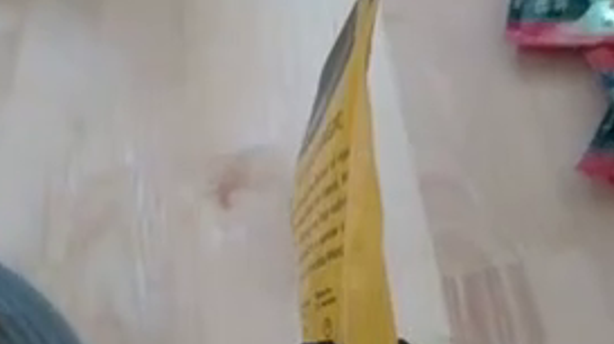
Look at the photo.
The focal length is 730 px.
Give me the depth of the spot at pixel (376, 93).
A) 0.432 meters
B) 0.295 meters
B)
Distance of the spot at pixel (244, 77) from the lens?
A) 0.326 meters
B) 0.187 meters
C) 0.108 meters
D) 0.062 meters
A)
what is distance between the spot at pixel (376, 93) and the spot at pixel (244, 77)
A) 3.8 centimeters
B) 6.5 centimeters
B)
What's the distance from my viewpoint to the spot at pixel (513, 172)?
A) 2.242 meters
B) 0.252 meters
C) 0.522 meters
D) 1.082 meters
B)
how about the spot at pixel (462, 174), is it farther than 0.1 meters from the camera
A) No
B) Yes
B)
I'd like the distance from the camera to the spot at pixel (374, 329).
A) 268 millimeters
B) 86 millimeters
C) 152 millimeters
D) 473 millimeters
B)
